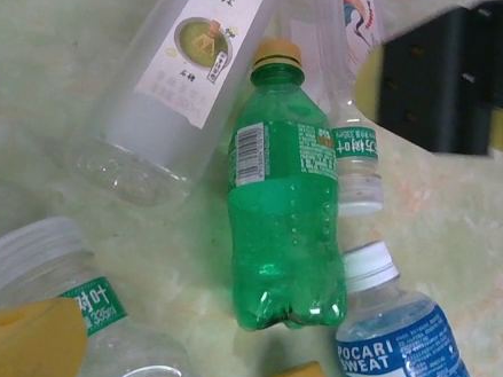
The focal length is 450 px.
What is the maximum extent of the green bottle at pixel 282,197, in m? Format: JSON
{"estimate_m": 0.159}
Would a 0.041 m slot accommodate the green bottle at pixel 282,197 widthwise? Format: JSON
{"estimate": false}
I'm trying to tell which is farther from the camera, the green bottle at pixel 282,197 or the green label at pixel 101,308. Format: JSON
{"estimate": "green bottle"}
